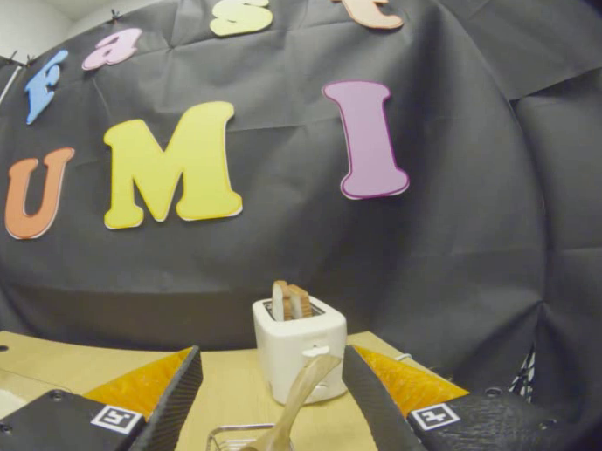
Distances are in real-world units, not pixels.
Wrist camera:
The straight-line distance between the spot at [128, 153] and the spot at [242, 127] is 30 cm.
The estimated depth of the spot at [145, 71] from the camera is 65 cm.
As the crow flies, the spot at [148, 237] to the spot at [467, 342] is 80 cm.
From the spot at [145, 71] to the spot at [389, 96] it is 68 cm.
